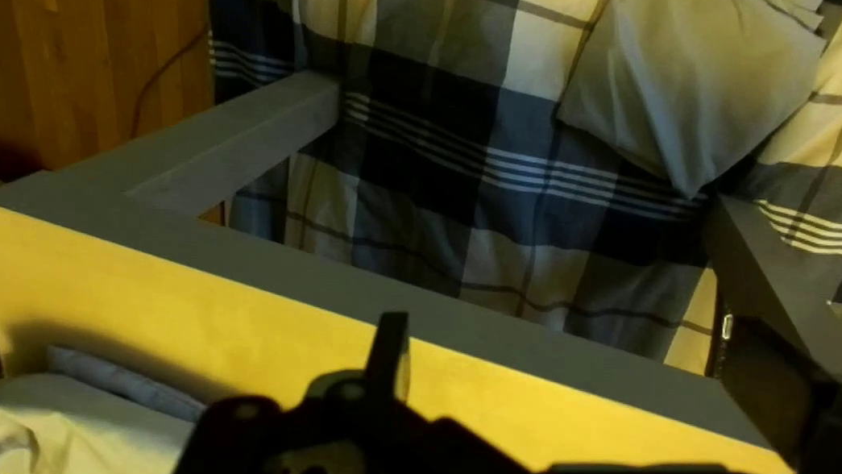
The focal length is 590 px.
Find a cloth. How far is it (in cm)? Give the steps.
Pixel: (697, 60)
Opposite edges: (601, 15), (790, 114)
Apparent size = sqrt((790 - 601)**2 + (114 - 15)**2) = 213 px
True size ~ 21.3 cm
Depth = focal length * true size / apparent size = 590 * 21.3 / 213 = 59.0 cm
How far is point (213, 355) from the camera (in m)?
0.338
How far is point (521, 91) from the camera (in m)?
0.608
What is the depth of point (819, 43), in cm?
55.3
